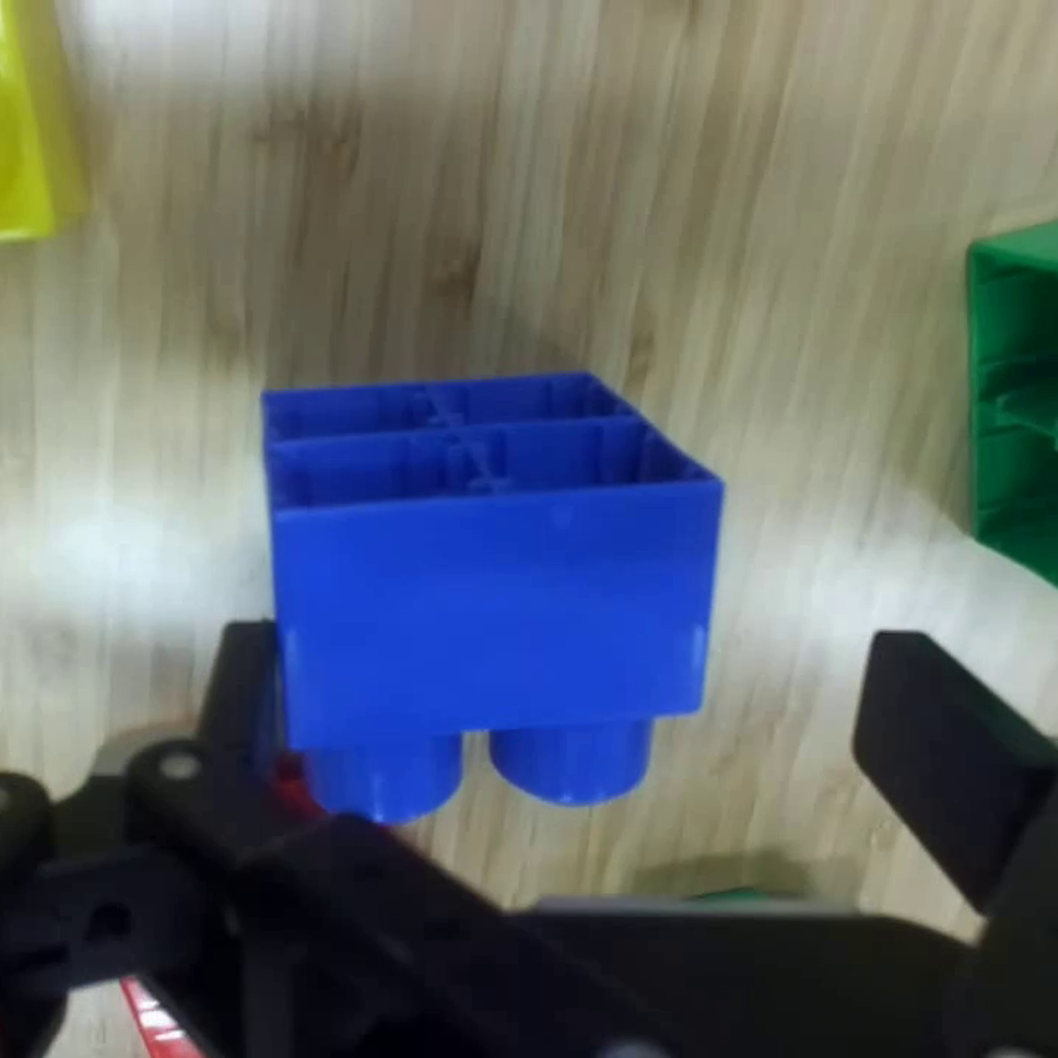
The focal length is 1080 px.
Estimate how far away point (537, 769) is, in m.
0.161
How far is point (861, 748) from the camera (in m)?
0.162
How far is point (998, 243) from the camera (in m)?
0.198
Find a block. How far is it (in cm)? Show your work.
Location: (497, 612)
Edge pixels: (277, 610), (714, 584)
Apparent size = √((714 - 277)² + (610 - 584)²) = 438 px
Real size ≈ 5.9 cm
Distance from the camera = focal length · real size / apparent size = 1080 · 5.9 / 438 = 14.5 cm
